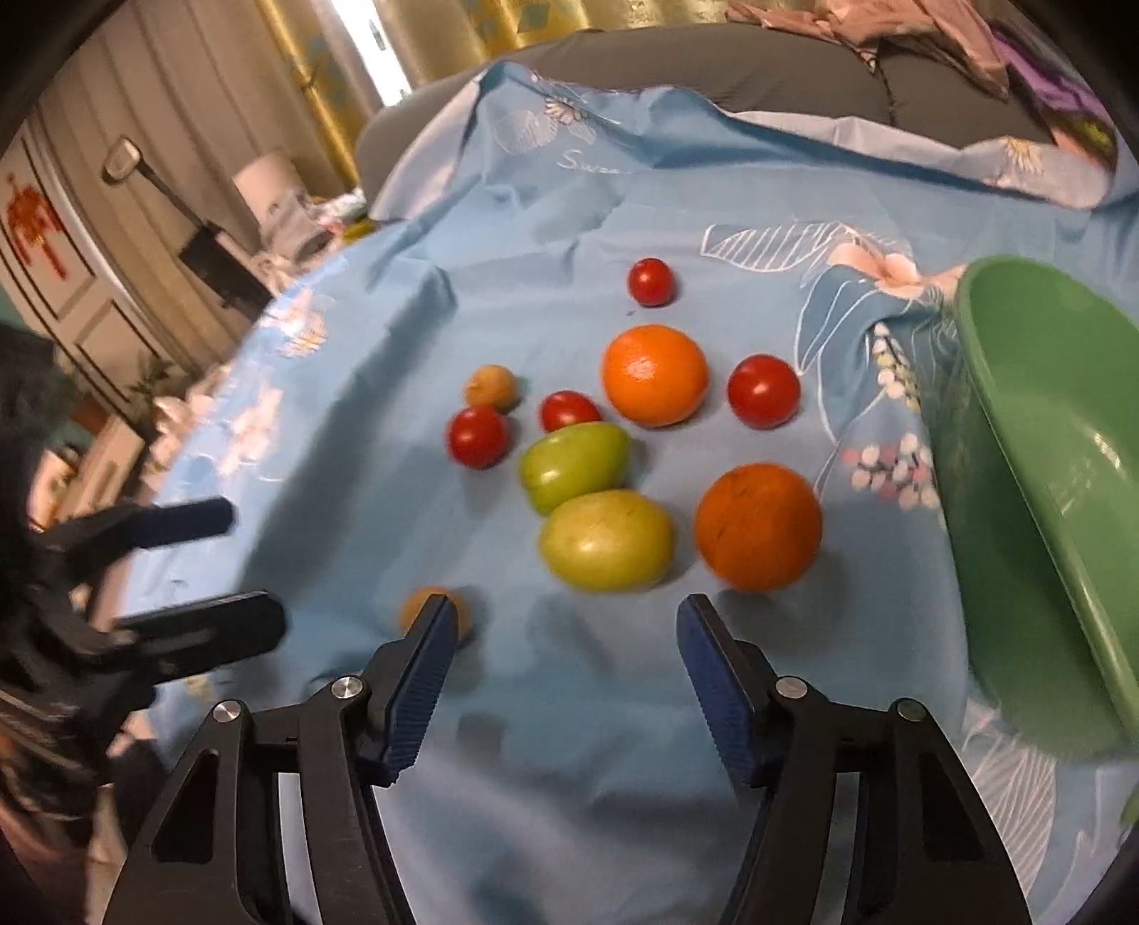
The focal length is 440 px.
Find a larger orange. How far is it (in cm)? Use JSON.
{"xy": [654, 371], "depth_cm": 16.5}
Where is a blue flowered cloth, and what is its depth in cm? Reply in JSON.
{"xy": [567, 788], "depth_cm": 9.2}
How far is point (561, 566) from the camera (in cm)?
14.0
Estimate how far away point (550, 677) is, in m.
0.139
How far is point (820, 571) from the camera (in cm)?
12.6
